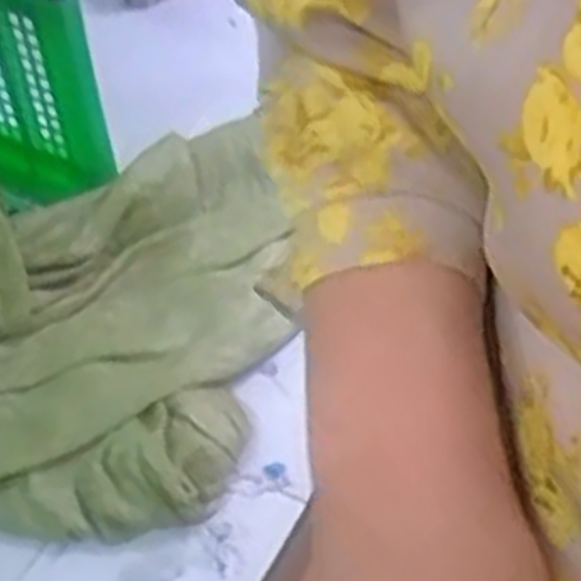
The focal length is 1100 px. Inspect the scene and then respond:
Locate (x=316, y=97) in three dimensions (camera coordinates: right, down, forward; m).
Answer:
(0.009, -0.066, 0.372)

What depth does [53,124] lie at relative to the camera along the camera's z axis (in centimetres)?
112.4

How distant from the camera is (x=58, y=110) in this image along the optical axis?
1.11 metres

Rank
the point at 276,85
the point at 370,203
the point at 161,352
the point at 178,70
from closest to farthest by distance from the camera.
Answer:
the point at 370,203 → the point at 276,85 → the point at 161,352 → the point at 178,70

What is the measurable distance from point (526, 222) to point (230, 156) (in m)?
0.93

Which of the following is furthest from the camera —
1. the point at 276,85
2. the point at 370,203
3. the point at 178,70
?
the point at 178,70

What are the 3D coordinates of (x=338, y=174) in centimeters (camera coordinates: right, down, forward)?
(1.5, -3.7, 35.0)

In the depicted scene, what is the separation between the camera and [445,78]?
0.27m

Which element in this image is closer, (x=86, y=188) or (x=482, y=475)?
(x=482, y=475)

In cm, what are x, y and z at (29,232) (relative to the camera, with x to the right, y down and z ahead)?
(-24.8, -5.7, 107.5)

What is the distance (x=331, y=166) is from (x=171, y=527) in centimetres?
64.8

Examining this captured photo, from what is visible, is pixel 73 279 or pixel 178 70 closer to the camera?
pixel 73 279

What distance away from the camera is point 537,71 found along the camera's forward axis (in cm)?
24.0

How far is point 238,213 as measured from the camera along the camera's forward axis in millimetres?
1141

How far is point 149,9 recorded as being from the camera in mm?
1394

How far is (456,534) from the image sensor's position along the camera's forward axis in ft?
0.91

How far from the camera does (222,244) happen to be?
3.696 feet

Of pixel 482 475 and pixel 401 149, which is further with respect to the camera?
pixel 401 149

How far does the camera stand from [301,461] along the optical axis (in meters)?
0.98

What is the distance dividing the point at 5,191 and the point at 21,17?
18.6cm

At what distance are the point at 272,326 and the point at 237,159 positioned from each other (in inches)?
8.21

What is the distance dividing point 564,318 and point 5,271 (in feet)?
2.79

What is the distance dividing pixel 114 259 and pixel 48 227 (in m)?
0.07
